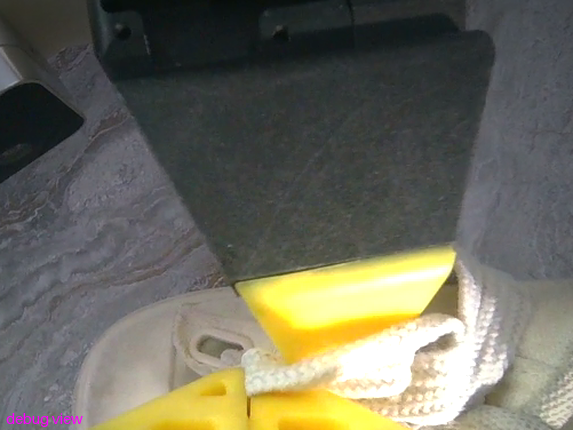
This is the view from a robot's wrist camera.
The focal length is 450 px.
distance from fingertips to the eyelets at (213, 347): 0.055 m
